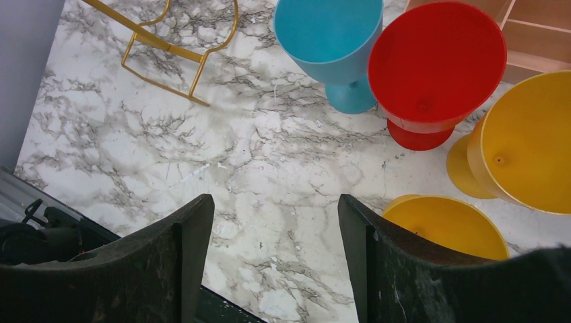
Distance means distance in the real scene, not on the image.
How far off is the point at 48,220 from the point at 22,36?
0.380m

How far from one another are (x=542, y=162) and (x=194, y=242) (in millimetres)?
262

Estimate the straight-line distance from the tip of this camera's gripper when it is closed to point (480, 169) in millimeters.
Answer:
141

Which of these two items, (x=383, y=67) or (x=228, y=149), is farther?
(x=228, y=149)

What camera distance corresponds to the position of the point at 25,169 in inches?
23.76

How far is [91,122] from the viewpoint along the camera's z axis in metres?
0.544

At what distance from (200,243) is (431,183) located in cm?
29.3

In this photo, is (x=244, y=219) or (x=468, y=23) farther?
(x=244, y=219)

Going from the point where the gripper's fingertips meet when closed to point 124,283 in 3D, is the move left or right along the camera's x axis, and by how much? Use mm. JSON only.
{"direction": "left", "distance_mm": 33}

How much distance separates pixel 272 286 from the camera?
1.287 feet

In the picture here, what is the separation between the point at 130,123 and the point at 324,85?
34.6cm

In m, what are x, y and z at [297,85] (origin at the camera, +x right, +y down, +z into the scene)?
(0.015, -0.107, 0.403)

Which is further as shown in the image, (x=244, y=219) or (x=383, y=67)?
(x=244, y=219)

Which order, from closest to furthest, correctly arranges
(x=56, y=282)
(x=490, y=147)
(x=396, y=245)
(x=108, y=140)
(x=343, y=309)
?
(x=56, y=282) < (x=396, y=245) < (x=490, y=147) < (x=343, y=309) < (x=108, y=140)

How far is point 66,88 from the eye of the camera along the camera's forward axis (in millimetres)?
576

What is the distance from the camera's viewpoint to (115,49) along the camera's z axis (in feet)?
1.762

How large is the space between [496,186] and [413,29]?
121 mm

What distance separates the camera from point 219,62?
45.2 cm

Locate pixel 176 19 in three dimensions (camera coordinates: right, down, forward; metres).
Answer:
(-0.187, -0.244, 0.491)

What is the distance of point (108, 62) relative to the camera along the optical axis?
1.775 feet

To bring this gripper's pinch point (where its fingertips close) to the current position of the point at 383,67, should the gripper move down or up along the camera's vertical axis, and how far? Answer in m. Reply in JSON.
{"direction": "up", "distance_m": 0.092}

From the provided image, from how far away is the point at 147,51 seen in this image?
508mm

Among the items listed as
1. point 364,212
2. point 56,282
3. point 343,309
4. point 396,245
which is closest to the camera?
point 56,282

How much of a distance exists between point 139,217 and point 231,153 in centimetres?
20.3

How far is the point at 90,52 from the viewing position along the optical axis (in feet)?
1.839

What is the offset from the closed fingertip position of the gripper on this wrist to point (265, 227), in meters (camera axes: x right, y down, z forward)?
(-0.024, 0.070, 0.253)

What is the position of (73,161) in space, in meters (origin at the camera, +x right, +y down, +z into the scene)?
(-0.407, -0.003, 0.552)
